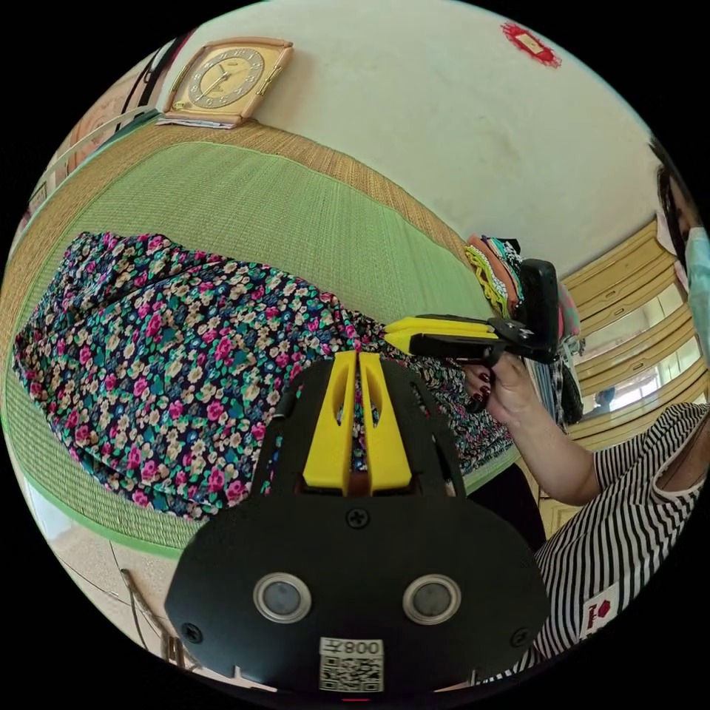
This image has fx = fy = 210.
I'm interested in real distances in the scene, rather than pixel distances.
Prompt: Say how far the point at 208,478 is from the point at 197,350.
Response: Just about 15.2 centimeters.

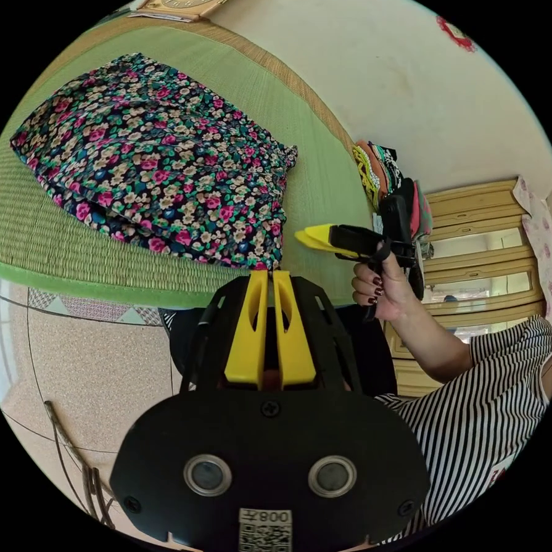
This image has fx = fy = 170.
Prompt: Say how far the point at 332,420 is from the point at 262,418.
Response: Just about 2.3 centimeters.

